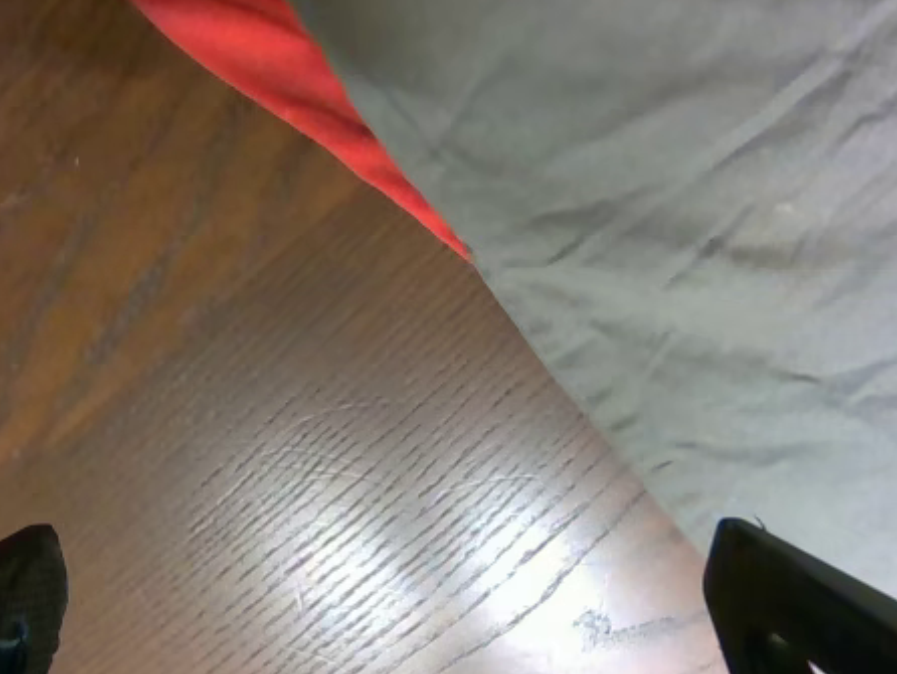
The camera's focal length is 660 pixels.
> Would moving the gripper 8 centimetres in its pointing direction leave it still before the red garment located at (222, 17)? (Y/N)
Y.
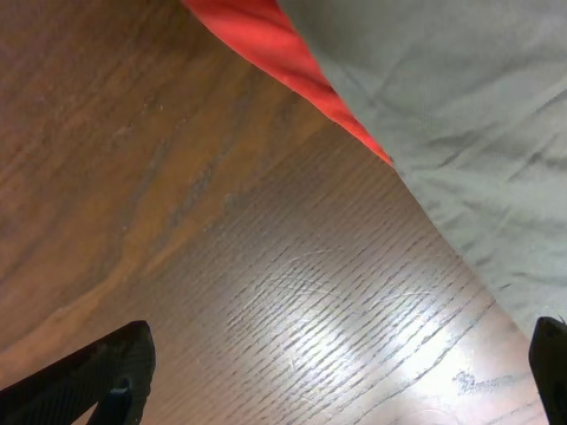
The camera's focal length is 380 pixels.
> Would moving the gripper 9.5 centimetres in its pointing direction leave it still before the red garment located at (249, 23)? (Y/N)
Y.
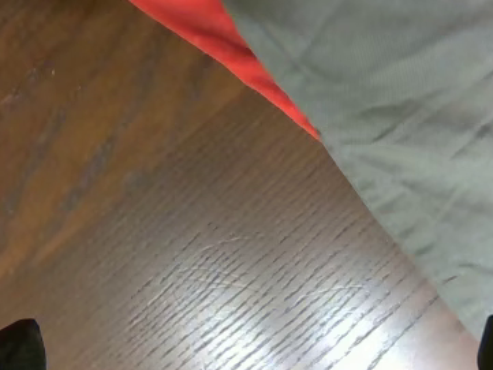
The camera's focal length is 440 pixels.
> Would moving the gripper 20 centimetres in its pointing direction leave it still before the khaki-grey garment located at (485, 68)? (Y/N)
N.
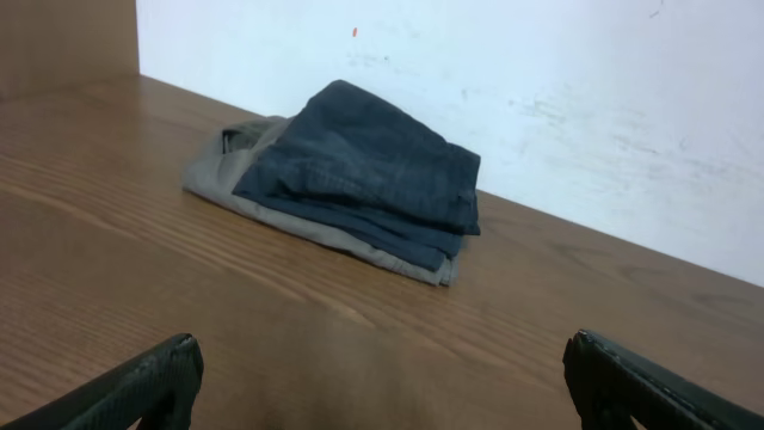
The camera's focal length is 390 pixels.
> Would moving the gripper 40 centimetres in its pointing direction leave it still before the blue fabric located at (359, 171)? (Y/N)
N.
